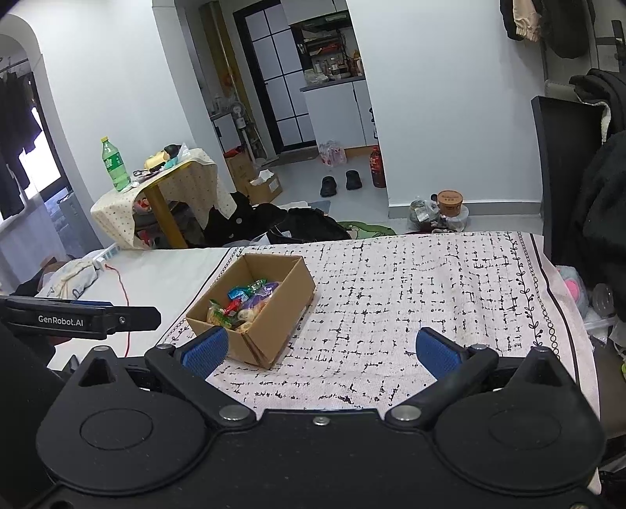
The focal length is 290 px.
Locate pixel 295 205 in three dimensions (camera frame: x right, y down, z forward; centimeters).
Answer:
(-18.5, -38.4, 209.1)

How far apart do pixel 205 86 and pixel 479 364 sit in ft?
11.694

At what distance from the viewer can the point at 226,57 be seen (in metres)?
2.730

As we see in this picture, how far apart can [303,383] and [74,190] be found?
6.734 feet

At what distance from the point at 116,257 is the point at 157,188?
1.214 ft

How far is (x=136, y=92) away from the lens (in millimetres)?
1420

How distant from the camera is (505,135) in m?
1.179

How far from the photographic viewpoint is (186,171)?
1.371 m

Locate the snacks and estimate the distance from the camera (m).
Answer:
(244, 303), 0.563 m

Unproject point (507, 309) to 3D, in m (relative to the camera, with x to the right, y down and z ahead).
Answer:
(0.320, 0.087, 0.421)

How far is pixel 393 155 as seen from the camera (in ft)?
4.786

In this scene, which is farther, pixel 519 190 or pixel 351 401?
pixel 519 190

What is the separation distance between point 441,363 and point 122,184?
130.1cm

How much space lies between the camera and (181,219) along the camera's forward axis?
1.680 meters

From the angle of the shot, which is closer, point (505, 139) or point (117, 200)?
point (117, 200)

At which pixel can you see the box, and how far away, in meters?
[274,317], 0.475 meters

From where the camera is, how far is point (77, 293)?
888mm

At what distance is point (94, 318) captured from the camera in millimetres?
148

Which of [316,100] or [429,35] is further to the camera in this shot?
[316,100]
